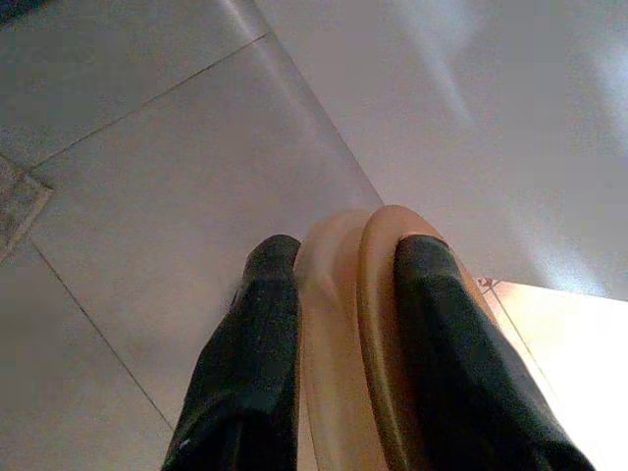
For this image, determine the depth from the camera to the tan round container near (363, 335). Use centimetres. ~7.1 cm
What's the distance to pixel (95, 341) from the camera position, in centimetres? ~64.3 cm
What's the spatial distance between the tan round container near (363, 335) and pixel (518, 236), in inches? ~17.2 in
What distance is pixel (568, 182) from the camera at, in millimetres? ~324 mm
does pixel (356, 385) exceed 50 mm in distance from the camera yep
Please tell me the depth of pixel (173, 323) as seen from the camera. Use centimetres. ~66.5 cm
